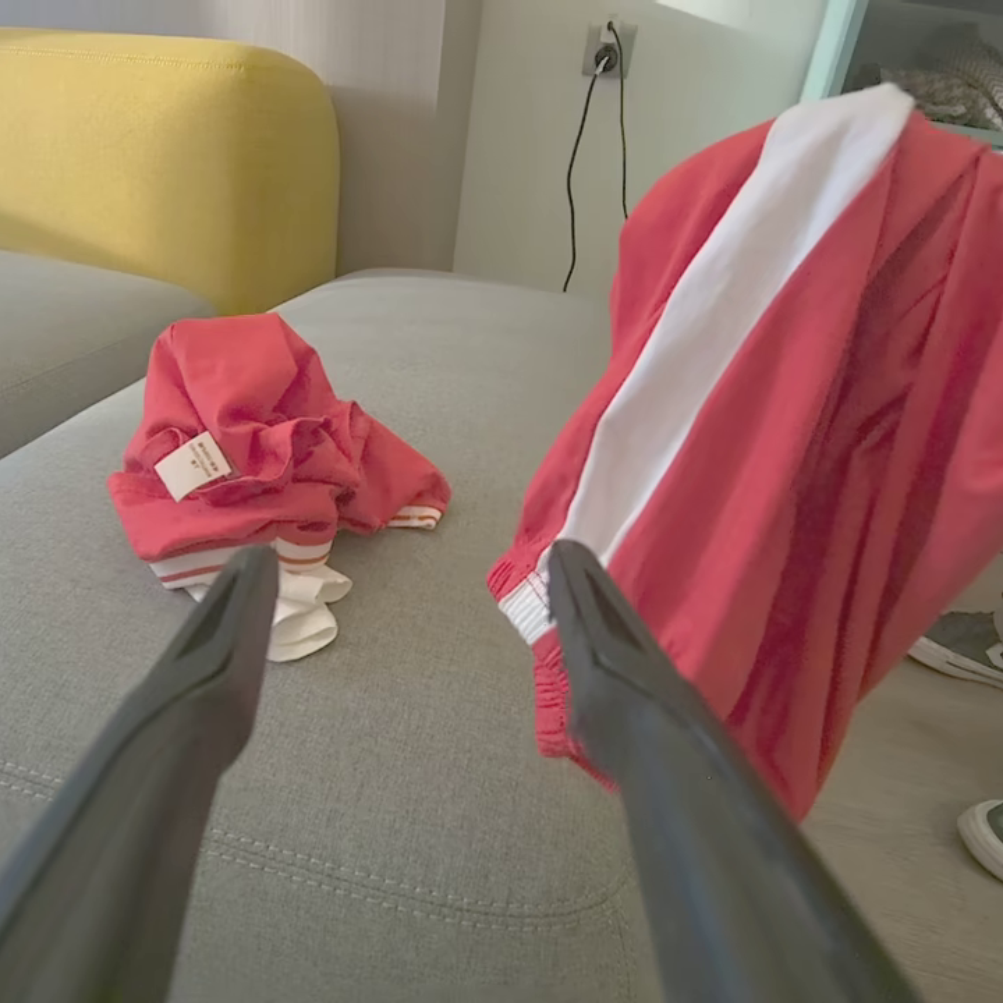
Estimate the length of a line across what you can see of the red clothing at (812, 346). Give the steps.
Real span ≈ 12.1 cm
Endpoints: (665, 178), (995, 554)
Span in pixels = √((995 - 665)² + (554 - 178)²) = 500 px
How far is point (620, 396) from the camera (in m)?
0.172
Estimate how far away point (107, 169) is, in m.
1.019
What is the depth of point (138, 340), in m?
0.846
